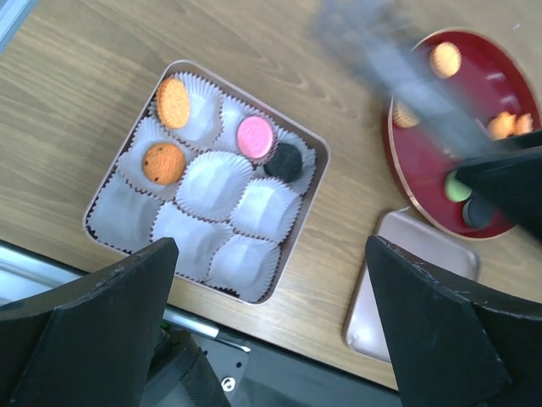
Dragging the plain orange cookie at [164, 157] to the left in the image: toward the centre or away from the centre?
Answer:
away from the centre
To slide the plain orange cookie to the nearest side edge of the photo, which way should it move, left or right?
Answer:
left
